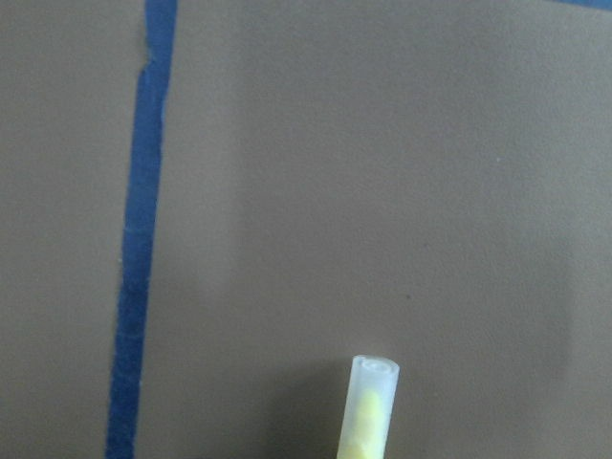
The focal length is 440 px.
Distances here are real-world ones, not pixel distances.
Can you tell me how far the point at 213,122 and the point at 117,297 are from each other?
0.068 metres

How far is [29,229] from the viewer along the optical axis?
146 mm

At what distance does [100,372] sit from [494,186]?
0.151 m

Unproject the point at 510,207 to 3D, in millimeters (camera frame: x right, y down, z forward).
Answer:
(71, -7, 155)

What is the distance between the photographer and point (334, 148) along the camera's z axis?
149mm

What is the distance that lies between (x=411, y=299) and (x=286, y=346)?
0.047m

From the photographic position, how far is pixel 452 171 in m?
0.152

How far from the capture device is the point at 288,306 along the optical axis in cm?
15.4

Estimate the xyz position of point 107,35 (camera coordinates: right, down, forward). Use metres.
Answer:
(-0.064, -0.062, 0.141)

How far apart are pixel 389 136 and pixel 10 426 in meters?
0.165

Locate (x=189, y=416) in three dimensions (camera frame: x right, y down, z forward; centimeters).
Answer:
(-4.1, 6.6, 15.6)

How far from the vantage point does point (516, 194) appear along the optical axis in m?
0.154

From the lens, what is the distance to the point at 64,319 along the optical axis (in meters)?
0.150

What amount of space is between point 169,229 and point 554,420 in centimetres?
15.6

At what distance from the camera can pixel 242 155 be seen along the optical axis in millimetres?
148

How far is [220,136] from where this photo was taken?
14.7 centimetres

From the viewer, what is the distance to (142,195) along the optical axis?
0.483 ft
